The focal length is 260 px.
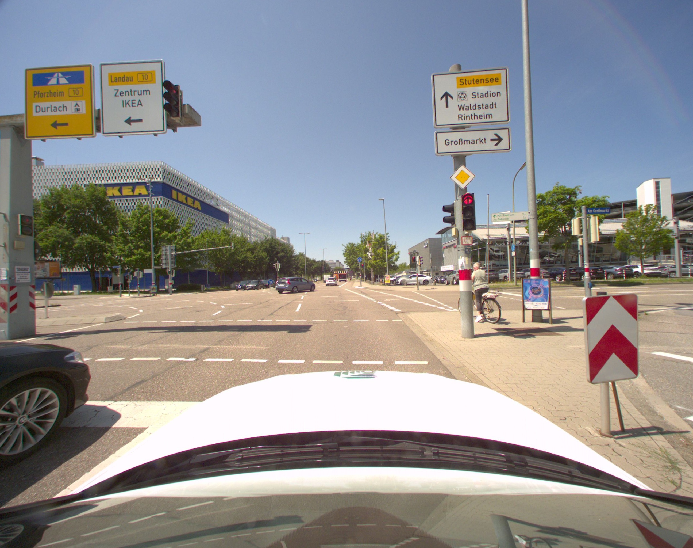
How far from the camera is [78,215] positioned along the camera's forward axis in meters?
42.8

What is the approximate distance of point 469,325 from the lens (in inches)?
285

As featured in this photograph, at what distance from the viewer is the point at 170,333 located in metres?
7.06

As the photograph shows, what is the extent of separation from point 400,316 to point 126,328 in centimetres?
870

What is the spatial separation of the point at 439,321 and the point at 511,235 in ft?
134

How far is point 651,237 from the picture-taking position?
77.2ft

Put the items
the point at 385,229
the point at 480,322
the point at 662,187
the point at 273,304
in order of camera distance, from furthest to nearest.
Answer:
the point at 662,187
the point at 385,229
the point at 273,304
the point at 480,322

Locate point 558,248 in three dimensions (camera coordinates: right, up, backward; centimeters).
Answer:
(1748, 200, -2191)

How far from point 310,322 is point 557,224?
788 inches

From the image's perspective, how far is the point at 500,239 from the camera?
41.8 m

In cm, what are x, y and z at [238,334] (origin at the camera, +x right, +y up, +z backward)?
(-293, -158, -676)

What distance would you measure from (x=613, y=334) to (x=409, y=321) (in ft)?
15.4

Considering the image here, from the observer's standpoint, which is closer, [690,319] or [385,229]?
[690,319]

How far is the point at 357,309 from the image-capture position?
11.2 m

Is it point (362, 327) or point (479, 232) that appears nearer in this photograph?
point (362, 327)

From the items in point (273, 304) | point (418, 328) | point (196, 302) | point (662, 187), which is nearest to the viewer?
point (418, 328)

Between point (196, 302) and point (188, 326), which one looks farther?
point (196, 302)

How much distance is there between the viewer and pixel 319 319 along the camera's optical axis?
348 inches

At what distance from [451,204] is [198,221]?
3216 inches

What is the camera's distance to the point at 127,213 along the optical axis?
51.6 metres

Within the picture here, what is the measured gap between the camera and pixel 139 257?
135 ft

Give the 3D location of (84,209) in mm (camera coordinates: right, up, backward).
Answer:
(-45118, 10496, -43851)

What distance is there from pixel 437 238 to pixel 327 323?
238ft
